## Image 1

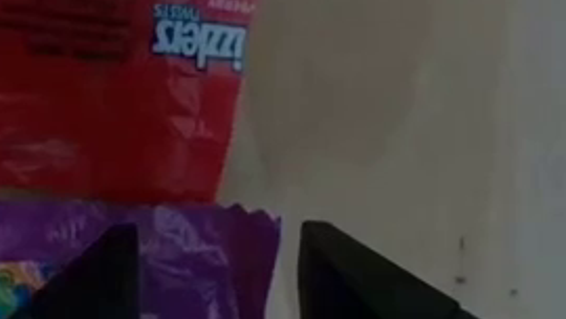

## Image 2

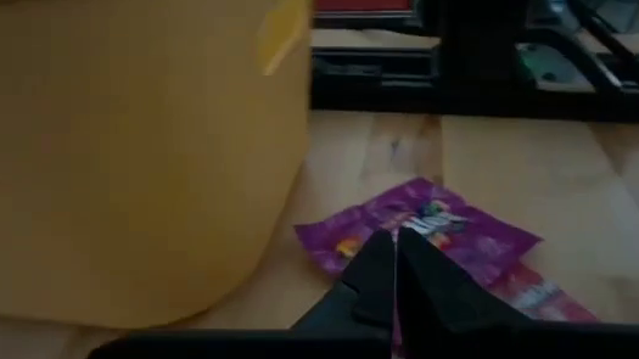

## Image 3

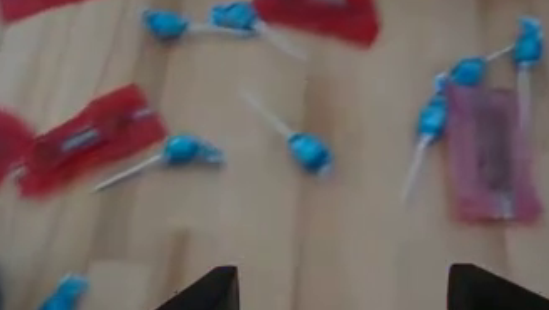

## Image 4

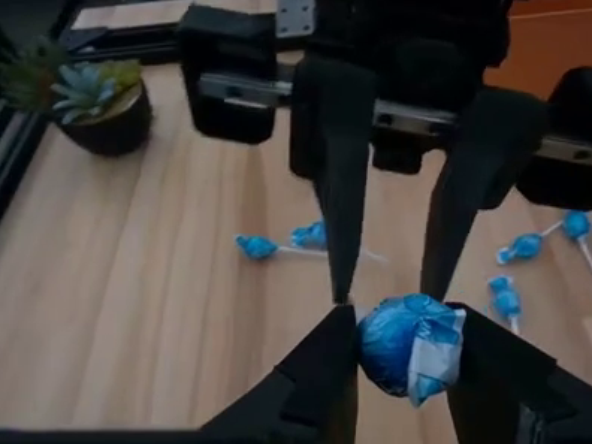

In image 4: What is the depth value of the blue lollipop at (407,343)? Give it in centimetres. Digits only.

8

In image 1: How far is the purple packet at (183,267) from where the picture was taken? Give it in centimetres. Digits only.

12

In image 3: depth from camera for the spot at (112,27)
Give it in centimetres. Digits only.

46

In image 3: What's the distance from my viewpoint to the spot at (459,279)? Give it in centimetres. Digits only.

10

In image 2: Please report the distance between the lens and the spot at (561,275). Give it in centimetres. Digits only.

15

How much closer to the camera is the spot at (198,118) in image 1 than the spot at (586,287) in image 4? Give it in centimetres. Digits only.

26

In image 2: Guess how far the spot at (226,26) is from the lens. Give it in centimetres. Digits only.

10

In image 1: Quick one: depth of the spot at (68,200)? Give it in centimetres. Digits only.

11

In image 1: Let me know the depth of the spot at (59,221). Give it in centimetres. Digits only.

11

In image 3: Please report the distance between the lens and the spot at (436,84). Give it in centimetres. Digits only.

41

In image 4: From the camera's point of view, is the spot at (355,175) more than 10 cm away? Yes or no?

Yes.

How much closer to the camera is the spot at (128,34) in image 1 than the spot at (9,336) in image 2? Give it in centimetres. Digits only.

5

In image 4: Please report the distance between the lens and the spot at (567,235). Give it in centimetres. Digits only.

41

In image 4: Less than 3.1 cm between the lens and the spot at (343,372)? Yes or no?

No.

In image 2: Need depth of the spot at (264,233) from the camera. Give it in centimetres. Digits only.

16

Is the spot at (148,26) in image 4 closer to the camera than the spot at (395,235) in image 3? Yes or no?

No.

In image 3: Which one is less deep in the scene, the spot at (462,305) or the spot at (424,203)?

spot at (462,305)

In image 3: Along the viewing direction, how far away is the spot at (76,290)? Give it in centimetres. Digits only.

34

